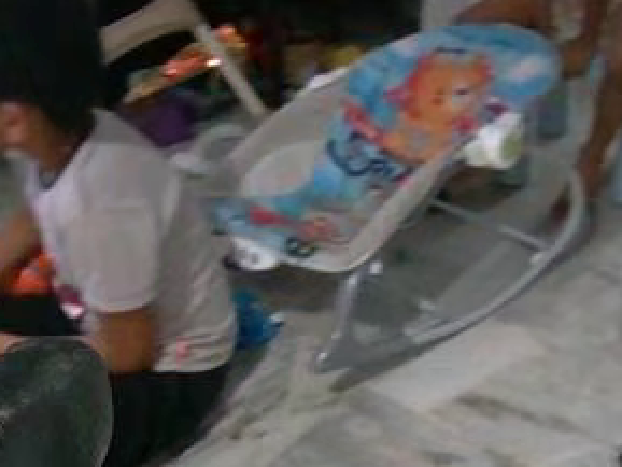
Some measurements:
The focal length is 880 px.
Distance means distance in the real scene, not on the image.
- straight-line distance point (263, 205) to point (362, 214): 0.16 meters
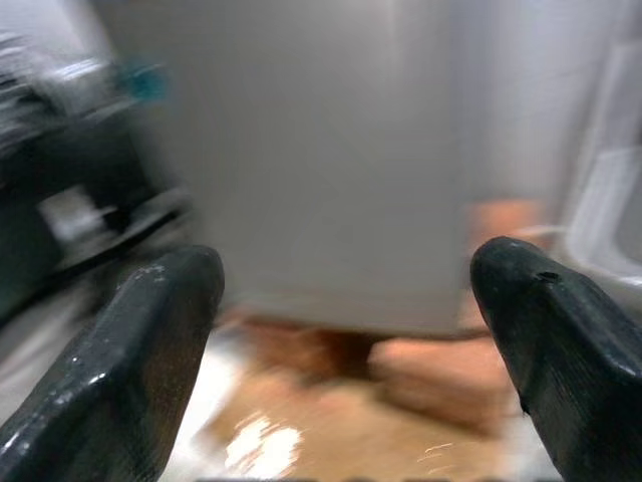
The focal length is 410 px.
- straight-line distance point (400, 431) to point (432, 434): 0.06 meters
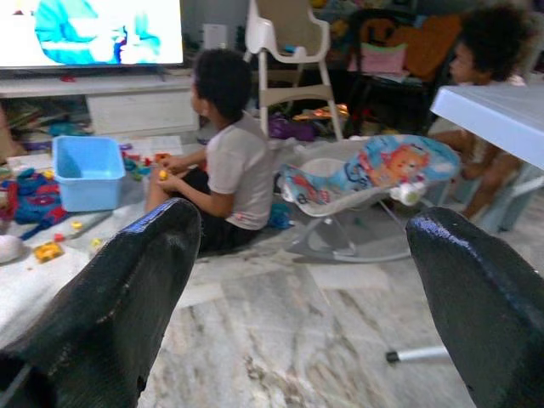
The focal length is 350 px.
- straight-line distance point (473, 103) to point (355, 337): 0.72 meters
